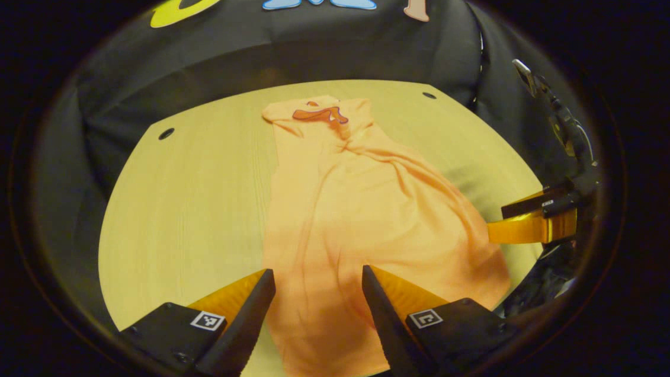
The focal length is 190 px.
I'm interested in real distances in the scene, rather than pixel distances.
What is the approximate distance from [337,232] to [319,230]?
2.1 centimetres

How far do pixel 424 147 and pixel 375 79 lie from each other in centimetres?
42.2

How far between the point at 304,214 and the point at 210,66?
59.1cm

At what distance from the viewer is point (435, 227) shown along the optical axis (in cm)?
22.1

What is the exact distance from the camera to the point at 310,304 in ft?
0.519

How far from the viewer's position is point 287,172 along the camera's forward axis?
0.271 meters

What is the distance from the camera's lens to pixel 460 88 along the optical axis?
614 mm

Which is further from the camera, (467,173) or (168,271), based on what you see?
(467,173)

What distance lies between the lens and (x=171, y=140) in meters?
0.352

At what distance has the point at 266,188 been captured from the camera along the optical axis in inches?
10.33

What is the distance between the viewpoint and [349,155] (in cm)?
29.3

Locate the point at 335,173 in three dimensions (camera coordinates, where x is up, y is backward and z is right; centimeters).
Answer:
(2.3, -26.5, 0.0)

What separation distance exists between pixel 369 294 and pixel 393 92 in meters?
0.609

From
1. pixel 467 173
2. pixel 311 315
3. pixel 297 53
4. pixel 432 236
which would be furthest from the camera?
pixel 297 53

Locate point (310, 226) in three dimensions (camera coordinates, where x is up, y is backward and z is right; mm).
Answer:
(-50, -213, -28)

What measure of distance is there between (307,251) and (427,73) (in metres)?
0.784

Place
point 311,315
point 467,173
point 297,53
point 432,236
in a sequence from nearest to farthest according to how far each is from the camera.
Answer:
point 311,315 → point 432,236 → point 467,173 → point 297,53

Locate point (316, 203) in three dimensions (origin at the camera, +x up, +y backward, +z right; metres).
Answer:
(-0.021, -0.235, -0.023)

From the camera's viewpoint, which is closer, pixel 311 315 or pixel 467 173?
pixel 311 315

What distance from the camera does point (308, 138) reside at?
322 millimetres

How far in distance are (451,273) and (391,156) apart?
0.214 metres

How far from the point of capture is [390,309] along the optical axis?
79 mm

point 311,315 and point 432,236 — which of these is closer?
point 311,315
